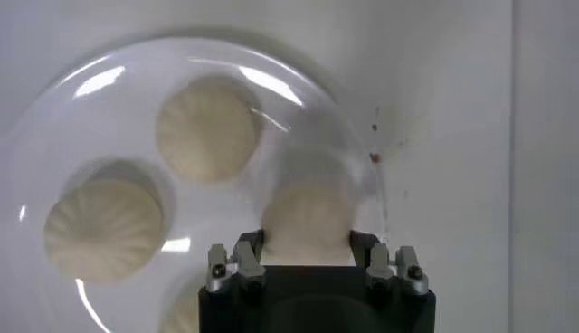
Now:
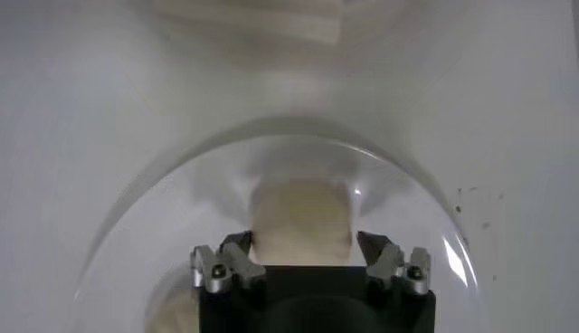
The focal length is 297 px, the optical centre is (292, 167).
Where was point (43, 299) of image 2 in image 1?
out of view
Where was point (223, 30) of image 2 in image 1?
out of view
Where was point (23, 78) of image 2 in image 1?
out of view
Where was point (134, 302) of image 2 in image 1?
[54, 188]
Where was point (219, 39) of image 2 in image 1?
out of view
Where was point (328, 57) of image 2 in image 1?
out of view
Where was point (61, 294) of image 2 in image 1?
out of view
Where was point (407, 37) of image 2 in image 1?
out of view
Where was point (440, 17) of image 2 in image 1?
out of view
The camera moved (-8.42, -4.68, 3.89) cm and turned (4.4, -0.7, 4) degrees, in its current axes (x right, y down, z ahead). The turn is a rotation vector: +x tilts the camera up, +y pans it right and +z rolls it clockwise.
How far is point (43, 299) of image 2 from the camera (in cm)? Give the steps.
Same point in image 1: out of view, so can't triangulate
Depth by eye ≈ 21.8 cm
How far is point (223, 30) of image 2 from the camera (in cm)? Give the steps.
Same point in image 1: out of view, so can't triangulate
Depth by eye ≈ 25.3 cm
